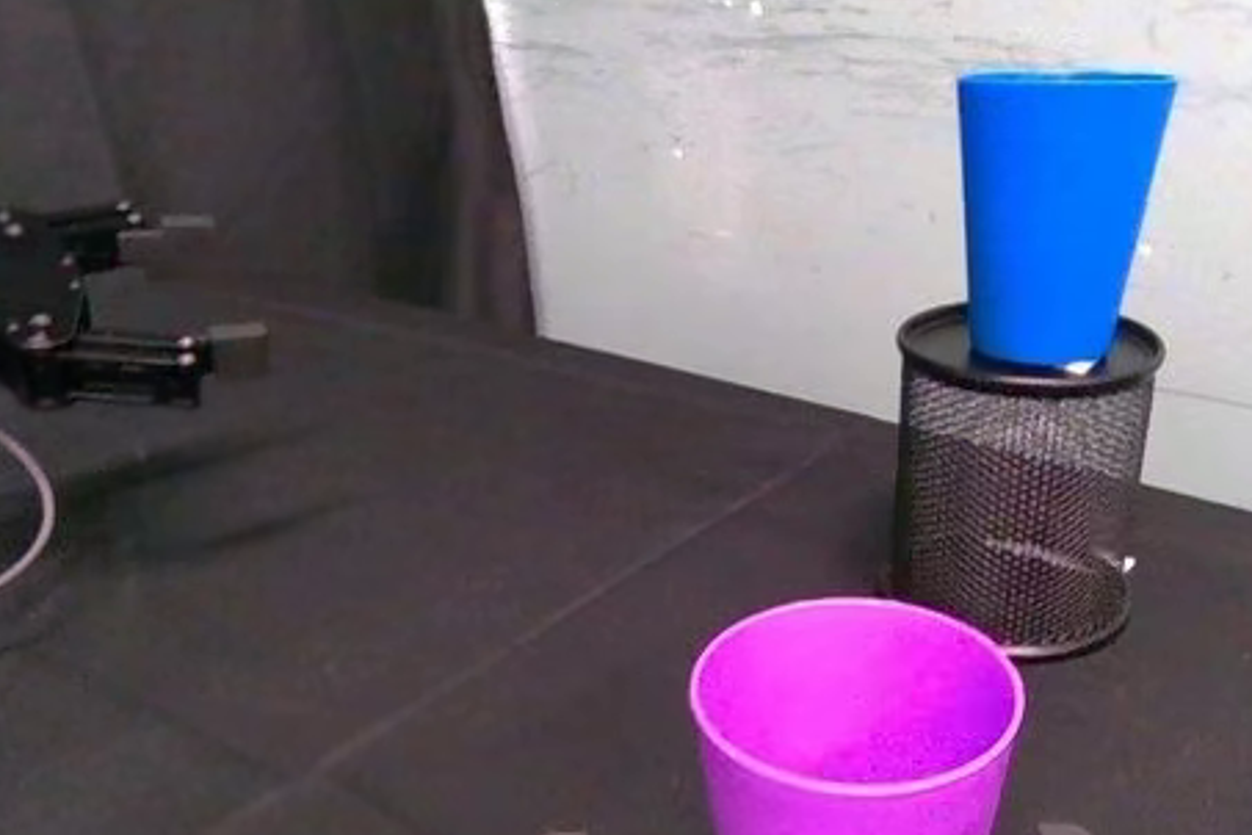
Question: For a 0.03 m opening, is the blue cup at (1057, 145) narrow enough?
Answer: no

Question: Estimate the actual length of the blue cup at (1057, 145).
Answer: 0.084 m

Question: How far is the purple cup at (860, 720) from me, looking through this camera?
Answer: 0.245 m

